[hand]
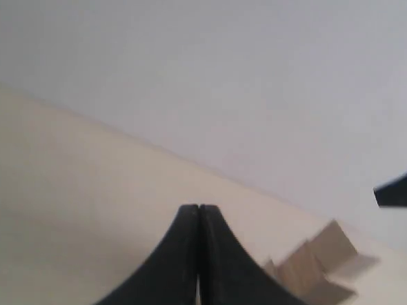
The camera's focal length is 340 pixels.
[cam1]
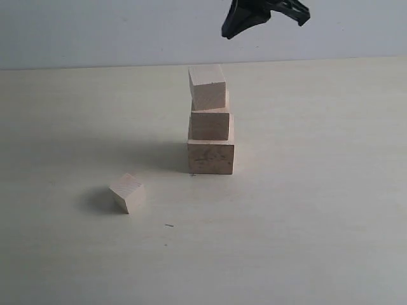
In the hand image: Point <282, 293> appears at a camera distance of 70 mm.
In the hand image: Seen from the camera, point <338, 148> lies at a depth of 598 mm.
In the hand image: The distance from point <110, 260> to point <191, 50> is 287 mm.
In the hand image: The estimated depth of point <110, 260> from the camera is 353 mm.
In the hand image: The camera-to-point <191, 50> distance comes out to 467 mm.
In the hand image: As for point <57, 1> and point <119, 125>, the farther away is point <119, 125>.
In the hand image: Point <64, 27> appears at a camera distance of 433 mm.
